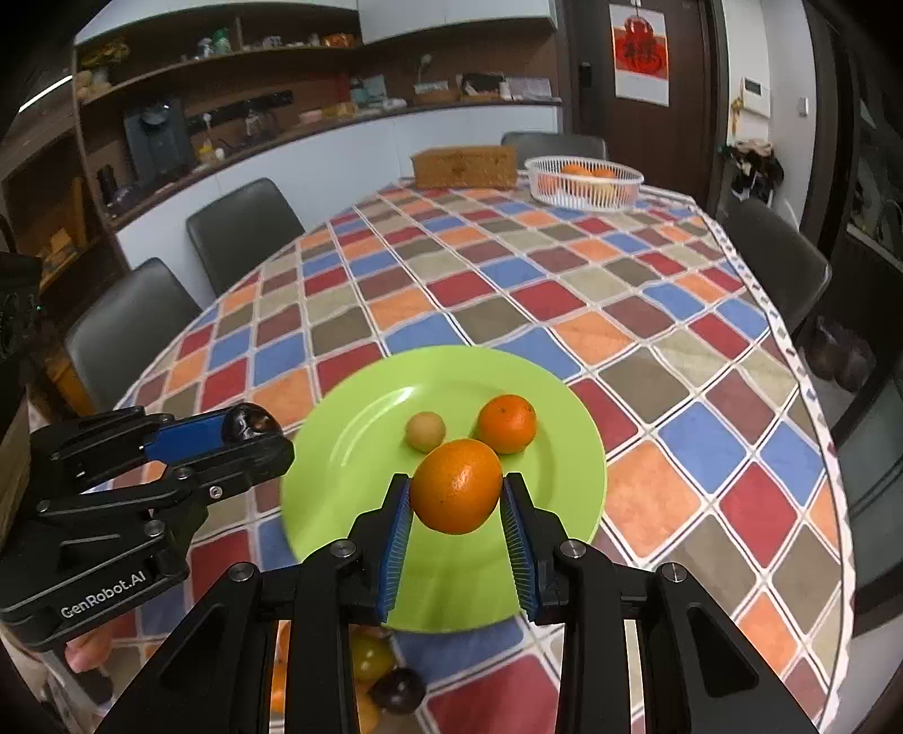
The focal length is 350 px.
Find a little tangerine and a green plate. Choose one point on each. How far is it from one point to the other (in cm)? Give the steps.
Little tangerine: at (506, 422), depth ≈ 21.8 cm
Green plate: at (349, 444), depth ≈ 25.0 cm
Gap across the image ≈ 11.3 cm
Depth gap = 25.0 − 21.8 = 3.2 cm
Straight-line distance = √(gap across the image² + depth gap²) = √(11.3² + 3.2²) = 11.7 cm
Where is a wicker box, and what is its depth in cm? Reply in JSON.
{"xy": [462, 166], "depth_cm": 71.2}
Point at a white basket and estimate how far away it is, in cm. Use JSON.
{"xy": [616, 192], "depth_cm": 55.3}
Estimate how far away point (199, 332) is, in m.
0.433
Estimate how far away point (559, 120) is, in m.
1.302
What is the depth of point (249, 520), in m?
0.216
